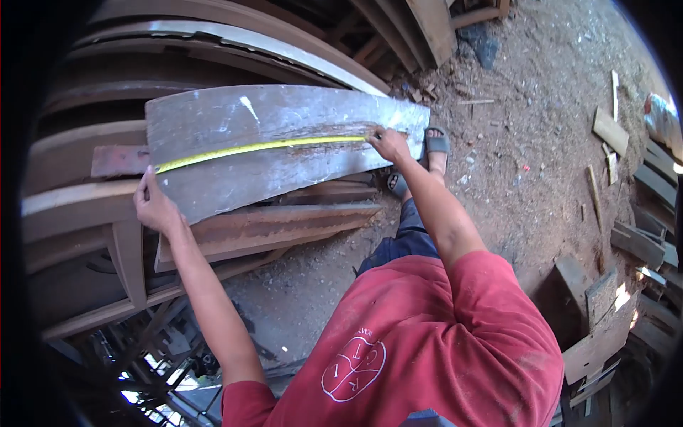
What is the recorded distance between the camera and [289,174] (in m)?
0.54

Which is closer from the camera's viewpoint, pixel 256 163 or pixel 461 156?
pixel 256 163

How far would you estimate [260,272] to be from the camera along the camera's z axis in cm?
199.8

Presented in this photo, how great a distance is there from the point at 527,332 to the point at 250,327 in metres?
3.54

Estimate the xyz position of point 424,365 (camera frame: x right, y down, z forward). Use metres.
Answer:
(0.067, 0.143, 0.178)

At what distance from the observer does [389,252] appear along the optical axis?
1.908ft

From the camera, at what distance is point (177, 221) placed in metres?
0.28

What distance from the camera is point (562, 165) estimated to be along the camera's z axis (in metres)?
0.82

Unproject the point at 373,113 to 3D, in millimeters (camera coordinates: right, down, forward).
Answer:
(54, -371, 684)

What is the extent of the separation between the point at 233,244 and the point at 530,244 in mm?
1609

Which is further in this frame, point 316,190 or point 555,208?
point 555,208

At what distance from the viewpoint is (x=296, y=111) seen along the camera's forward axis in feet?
1.55

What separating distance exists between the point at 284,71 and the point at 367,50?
0.47 metres

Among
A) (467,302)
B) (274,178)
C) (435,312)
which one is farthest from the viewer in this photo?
(274,178)

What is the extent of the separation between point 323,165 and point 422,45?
0.65 m

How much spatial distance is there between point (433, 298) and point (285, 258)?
5.302ft

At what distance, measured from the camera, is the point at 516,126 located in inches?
34.06

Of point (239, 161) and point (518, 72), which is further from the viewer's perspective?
point (518, 72)

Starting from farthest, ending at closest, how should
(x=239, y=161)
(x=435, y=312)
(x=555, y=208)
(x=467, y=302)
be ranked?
(x=555, y=208) → (x=239, y=161) → (x=435, y=312) → (x=467, y=302)

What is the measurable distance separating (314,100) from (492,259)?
20.62 inches

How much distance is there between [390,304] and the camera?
33.1 cm

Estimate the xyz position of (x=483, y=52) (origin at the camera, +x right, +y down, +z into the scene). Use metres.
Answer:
(0.633, -0.856, 0.715)

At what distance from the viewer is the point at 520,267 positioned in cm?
118.3
